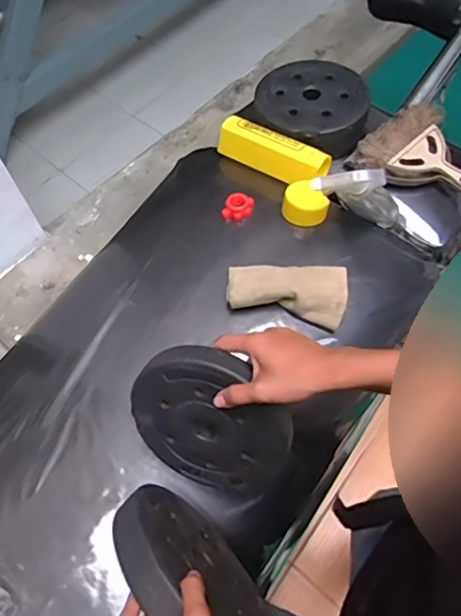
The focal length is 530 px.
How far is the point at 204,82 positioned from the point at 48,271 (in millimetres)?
1171

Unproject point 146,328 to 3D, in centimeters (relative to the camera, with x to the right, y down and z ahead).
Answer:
(-11.6, 2.6, 73.6)

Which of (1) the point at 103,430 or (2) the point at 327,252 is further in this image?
(2) the point at 327,252

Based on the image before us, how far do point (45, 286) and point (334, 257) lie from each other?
3.053ft

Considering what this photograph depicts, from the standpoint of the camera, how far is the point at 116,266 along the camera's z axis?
0.766 meters

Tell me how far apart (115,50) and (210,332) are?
184.2 cm

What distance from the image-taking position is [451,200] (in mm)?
865

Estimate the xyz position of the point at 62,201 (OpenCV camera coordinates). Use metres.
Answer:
(-0.667, -0.425, 2.047)

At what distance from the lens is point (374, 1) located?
117.2cm

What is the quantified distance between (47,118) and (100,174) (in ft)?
1.114

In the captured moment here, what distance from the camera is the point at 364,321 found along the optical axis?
72.2 centimetres

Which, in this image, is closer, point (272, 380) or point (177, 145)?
point (272, 380)

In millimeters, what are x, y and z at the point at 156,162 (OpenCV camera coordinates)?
(-232, -458, 1621)

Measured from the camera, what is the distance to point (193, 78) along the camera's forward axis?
7.089 feet

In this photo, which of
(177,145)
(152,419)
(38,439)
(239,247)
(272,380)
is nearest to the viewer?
(272,380)

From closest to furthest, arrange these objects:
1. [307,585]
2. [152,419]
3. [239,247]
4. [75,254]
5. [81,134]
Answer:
[152,419], [239,247], [307,585], [75,254], [81,134]

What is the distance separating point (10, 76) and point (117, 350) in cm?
144.8

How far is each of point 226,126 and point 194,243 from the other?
0.205m

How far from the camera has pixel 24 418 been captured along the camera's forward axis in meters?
0.697

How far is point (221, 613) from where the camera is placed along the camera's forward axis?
513mm

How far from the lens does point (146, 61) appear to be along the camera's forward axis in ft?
7.141

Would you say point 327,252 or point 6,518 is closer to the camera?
point 6,518

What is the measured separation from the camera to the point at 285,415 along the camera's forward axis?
1.790 feet
